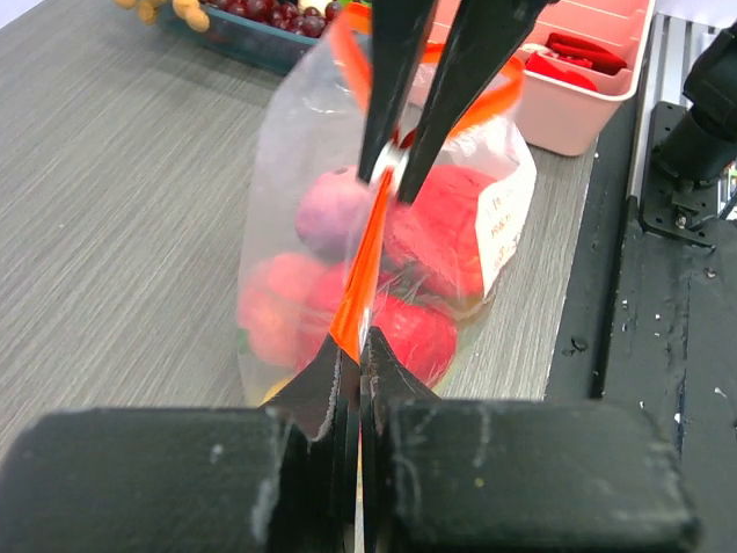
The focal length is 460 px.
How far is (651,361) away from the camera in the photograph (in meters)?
0.367

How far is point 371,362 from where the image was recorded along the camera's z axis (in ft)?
0.356

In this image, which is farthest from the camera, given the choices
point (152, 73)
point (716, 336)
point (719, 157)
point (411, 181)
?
point (152, 73)

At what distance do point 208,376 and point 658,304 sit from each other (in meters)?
0.382

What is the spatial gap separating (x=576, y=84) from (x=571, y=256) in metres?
0.170

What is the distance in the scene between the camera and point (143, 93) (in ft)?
1.632

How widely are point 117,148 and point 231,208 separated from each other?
143 mm

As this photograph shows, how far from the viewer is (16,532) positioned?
29mm

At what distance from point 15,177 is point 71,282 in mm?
141

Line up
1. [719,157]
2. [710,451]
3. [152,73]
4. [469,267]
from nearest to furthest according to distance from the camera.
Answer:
[469,267]
[710,451]
[719,157]
[152,73]

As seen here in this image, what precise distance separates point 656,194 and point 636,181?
2.6 cm

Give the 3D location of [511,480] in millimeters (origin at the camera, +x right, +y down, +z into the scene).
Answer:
(10, 14, 31)

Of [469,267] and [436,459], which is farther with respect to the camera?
[469,267]

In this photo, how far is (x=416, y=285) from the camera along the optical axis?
0.208m

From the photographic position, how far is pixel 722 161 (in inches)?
16.78

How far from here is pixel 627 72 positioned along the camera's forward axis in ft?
1.436

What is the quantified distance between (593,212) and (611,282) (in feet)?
0.266

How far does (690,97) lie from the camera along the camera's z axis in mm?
404

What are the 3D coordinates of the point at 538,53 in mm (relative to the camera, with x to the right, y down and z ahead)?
(170, -223, 453)

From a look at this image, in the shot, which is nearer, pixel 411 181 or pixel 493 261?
pixel 411 181

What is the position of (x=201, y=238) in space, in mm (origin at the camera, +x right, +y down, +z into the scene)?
(-149, -34, 404)

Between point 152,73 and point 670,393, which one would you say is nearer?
point 670,393

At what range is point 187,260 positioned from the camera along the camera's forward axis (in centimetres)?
39.2
